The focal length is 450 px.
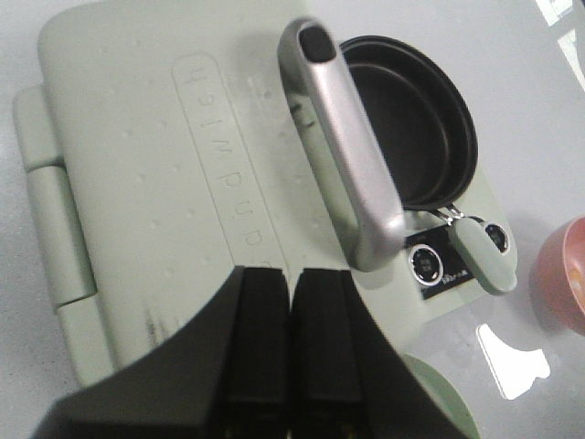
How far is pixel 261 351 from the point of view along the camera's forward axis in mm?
82

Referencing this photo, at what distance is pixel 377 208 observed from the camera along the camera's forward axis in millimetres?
245

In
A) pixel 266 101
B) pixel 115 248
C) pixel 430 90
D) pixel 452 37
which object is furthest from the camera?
pixel 452 37

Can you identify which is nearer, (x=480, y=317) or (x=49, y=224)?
(x=49, y=224)

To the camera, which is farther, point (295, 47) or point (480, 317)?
point (480, 317)

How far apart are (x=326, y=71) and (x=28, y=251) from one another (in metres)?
0.231

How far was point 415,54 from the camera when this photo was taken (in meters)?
0.428

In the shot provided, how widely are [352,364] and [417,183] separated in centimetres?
33.0

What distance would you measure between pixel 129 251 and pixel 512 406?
0.391 m

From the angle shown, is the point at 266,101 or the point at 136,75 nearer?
the point at 136,75

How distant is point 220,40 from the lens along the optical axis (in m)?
0.289

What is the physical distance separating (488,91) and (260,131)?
423 mm

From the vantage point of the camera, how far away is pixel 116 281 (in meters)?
0.231

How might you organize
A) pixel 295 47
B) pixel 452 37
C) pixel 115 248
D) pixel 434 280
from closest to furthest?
pixel 115 248, pixel 295 47, pixel 434 280, pixel 452 37

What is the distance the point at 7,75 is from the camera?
0.335m

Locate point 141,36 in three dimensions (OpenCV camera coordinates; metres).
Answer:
(-0.091, -0.098, 0.272)

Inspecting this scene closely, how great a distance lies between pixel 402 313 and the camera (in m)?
0.276

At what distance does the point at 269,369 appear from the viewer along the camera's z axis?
0.254 ft

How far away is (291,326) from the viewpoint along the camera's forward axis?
0.310ft

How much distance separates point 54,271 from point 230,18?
188 mm

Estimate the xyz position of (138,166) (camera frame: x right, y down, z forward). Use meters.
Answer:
(-0.086, -0.018, 0.249)

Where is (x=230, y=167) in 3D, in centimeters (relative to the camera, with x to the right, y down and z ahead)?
(-3.7, -1.9, 26.5)

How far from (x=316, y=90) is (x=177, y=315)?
14.5 centimetres
